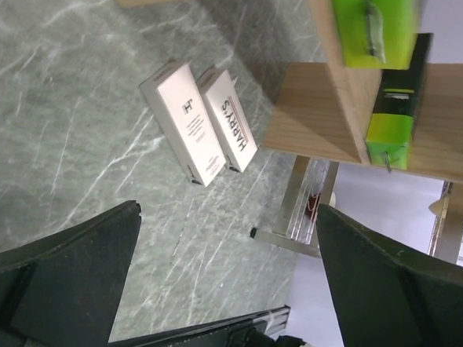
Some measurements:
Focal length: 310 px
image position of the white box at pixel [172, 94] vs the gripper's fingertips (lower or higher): higher
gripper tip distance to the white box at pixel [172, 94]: 247 mm
